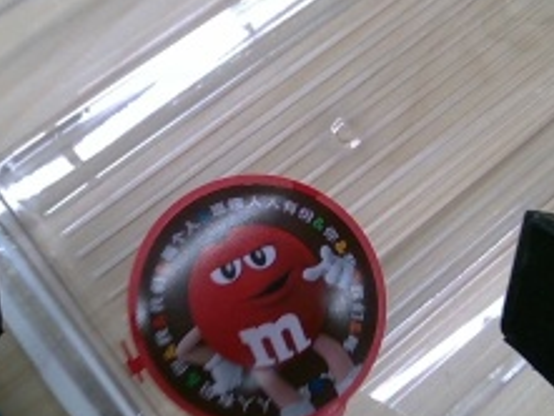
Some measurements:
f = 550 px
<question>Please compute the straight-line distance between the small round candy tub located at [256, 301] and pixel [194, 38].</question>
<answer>Approx. 13.9 centimetres</answer>
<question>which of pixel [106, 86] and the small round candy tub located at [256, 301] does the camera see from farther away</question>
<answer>Pixel [106, 86]</answer>
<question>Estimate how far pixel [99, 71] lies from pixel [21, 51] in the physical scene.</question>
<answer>Approx. 3.4 centimetres</answer>
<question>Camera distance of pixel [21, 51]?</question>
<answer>Approx. 21.7 centimetres</answer>
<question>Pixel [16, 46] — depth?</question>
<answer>Approx. 21.8 centimetres</answer>
